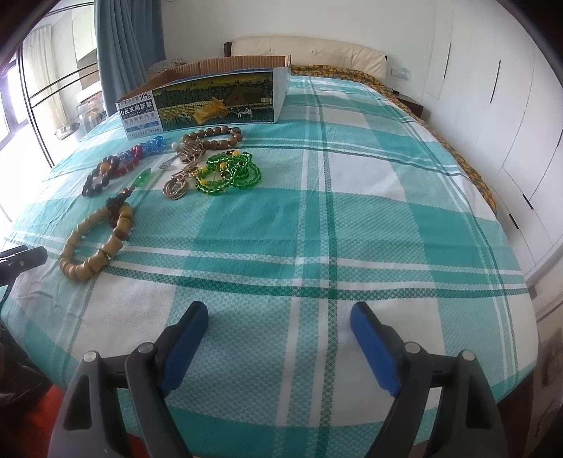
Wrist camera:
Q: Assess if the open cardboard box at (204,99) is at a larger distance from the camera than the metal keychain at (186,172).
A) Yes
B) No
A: A
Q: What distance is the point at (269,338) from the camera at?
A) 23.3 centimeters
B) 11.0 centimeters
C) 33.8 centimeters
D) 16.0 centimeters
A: B
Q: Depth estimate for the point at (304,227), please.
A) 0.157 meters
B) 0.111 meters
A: A
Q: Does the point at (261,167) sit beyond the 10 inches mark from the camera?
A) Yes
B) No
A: B
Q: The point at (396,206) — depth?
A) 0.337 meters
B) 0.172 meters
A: B
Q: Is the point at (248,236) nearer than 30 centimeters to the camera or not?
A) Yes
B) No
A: A
